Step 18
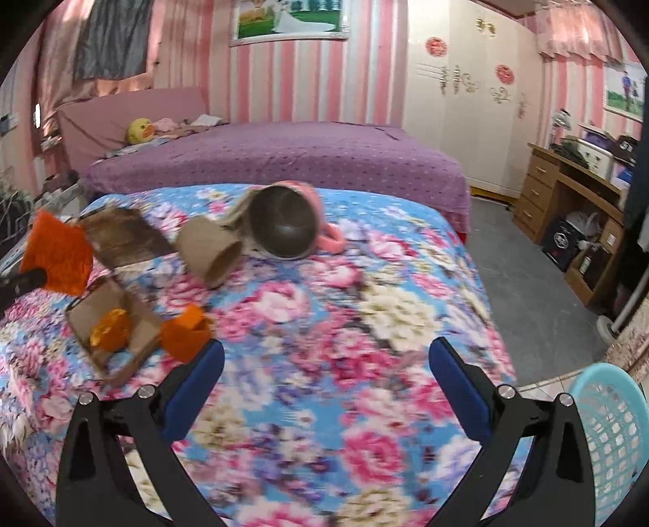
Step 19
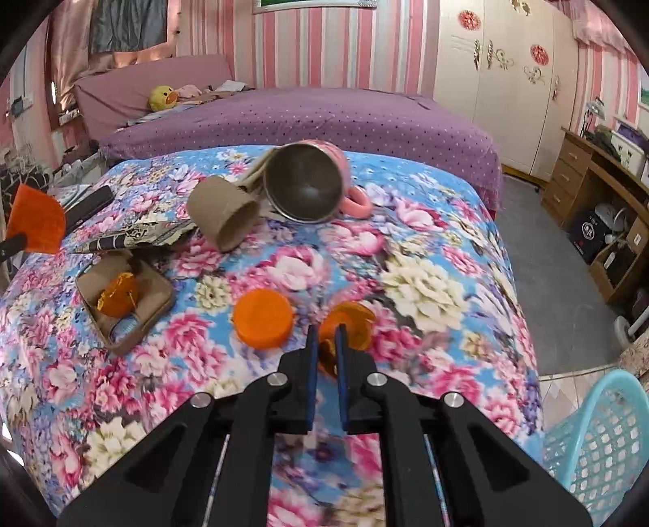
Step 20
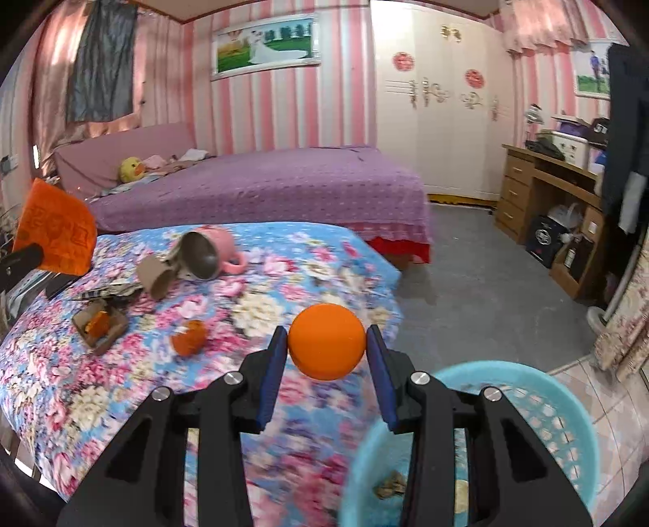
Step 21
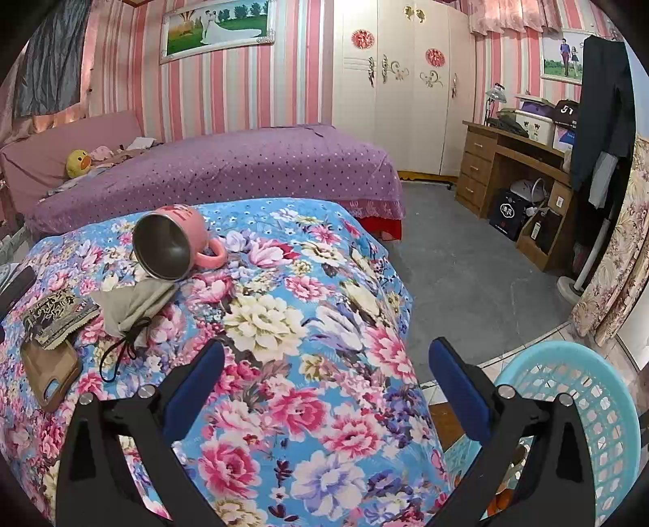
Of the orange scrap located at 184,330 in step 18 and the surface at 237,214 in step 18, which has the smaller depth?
The orange scrap located at 184,330 in step 18
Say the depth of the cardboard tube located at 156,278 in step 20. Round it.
Around 28 centimetres
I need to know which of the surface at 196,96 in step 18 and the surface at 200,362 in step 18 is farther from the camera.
The surface at 196,96 in step 18
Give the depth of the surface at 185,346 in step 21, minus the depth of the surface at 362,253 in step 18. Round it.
-9 centimetres
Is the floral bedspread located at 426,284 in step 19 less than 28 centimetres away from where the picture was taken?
Yes
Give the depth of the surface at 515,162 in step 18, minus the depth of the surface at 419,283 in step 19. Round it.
168 centimetres
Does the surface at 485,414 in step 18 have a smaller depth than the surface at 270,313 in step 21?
Yes
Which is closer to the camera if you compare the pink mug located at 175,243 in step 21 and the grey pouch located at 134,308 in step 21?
The grey pouch
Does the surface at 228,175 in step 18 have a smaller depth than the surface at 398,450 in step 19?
No
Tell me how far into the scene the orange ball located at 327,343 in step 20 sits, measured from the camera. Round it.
Around 11 centimetres
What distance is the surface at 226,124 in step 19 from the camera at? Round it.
Around 83 centimetres
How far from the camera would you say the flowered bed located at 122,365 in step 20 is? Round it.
Around 20 centimetres
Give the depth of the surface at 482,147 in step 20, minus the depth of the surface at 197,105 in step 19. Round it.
54 centimetres
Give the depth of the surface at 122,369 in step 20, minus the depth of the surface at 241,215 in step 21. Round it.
-14 centimetres
